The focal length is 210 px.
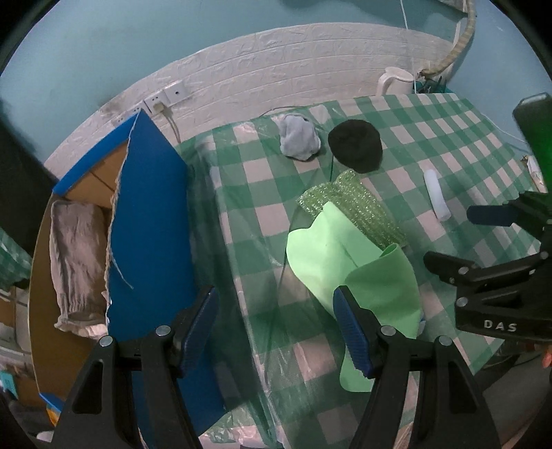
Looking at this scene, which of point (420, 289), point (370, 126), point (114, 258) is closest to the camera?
point (114, 258)

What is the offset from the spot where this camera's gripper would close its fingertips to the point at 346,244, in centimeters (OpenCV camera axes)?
(5.8, -2.6, 3.4)

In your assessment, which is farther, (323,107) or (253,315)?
(323,107)

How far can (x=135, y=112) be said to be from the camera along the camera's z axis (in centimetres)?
57.5

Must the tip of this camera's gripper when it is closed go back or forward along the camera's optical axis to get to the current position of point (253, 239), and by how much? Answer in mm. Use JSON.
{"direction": "forward", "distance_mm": 68}

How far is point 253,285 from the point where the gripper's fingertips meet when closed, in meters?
0.052

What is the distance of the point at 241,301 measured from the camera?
0.171 meters

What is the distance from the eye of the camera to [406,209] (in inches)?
8.21

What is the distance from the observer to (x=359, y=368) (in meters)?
0.067

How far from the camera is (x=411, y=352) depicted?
0.061 meters

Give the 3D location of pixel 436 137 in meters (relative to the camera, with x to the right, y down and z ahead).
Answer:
(0.262, -0.153, 0.243)

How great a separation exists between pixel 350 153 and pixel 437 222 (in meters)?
0.132

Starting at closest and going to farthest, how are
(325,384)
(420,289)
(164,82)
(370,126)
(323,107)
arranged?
(325,384) → (420,289) → (370,126) → (323,107) → (164,82)

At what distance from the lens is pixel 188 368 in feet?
0.214

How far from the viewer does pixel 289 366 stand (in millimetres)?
147

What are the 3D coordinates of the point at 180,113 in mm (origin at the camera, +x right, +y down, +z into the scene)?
(-360, -454, 660)

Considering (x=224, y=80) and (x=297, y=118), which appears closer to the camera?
(x=297, y=118)

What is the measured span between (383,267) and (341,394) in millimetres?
114

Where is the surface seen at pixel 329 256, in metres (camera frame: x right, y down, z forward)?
(0.045, 0.020, 0.167)

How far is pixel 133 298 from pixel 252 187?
0.165 metres

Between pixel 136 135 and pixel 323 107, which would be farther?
pixel 323 107

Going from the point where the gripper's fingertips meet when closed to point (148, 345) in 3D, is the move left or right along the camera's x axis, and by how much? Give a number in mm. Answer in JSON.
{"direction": "left", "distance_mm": 47}

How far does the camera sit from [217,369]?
154 millimetres

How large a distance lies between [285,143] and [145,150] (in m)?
0.148

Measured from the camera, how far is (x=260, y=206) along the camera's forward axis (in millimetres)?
217

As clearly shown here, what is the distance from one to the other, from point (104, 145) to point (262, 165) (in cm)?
20.6

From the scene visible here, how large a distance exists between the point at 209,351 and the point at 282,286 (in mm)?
90
